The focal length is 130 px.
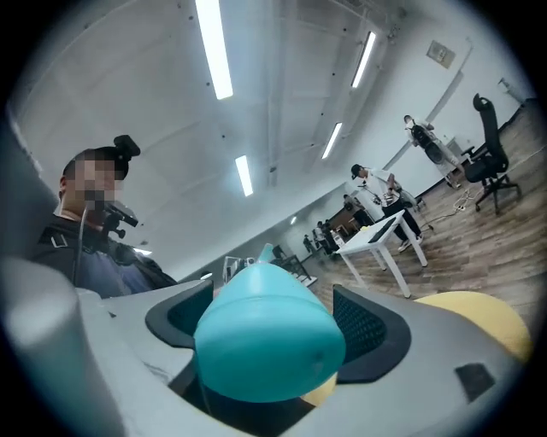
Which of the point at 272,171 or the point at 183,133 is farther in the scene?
the point at 272,171

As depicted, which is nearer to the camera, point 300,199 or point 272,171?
point 272,171

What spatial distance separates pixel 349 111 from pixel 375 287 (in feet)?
15.47

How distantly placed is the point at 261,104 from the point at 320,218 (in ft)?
18.39

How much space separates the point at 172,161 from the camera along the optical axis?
235.0 centimetres

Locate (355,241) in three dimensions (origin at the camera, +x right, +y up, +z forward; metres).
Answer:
(1.199, -0.338, 1.632)

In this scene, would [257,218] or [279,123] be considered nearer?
[279,123]

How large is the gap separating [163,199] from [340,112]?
18.573 ft

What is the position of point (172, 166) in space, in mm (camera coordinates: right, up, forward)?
(-2289, 1208, 2430)

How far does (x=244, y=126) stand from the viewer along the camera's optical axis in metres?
2.53

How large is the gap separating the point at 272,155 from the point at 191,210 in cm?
307.1

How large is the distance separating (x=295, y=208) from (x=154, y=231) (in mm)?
5024

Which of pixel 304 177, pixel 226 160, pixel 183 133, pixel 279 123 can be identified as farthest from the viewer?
pixel 304 177

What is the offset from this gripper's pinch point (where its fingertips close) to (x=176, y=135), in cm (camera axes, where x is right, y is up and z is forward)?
(-187.9, 170.5, 185.1)

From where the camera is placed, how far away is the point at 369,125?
310.0 centimetres

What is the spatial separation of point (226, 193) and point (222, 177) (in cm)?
72.0

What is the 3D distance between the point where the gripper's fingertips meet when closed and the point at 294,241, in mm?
6129

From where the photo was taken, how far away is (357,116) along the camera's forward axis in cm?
323.1

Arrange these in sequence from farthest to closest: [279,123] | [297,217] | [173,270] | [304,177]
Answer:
[297,217]
[304,177]
[173,270]
[279,123]

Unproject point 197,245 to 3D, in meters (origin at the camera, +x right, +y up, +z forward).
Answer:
(-2.549, -0.930, 4.022)

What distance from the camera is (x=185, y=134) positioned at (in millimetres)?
2054

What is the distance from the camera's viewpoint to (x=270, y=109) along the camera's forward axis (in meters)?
2.25

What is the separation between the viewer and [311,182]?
5.06 metres

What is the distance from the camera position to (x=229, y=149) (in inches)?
113.95

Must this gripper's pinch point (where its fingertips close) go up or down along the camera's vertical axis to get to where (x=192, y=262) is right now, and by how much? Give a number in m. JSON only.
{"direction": "down", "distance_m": 1.451}

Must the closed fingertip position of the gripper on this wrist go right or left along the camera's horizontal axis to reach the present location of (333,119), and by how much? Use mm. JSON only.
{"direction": "right", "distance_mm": 1870}

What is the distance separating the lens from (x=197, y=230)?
420.5cm
